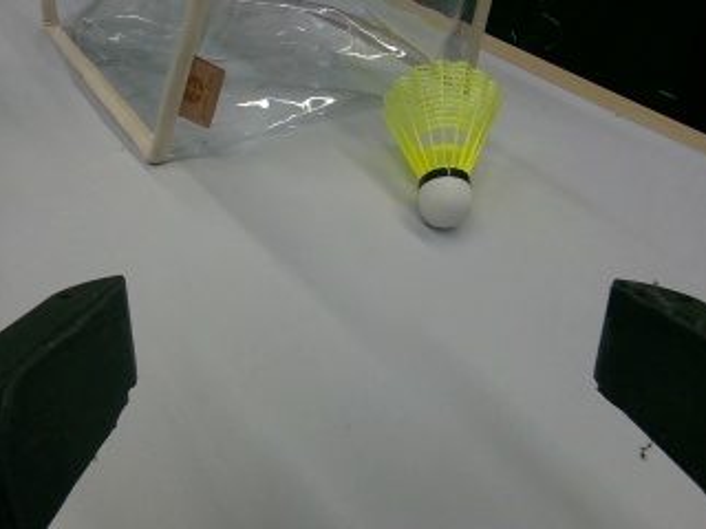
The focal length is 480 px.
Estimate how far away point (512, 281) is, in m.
0.223
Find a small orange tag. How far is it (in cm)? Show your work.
Location: (201, 91)
Endpoints: (194, 121), (210, 62)
Size in pixels = √((210 - 194)² + (121 - 62)²) = 61 px
True size ≈ 3.0 cm
Depth = focal length · true size / size in pixels = 480 · 3.0 / 61 = 23.6 cm
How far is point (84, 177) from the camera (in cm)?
24.3
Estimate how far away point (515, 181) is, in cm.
28.3
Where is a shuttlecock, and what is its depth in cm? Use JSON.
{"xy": [444, 126], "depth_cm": 24.2}
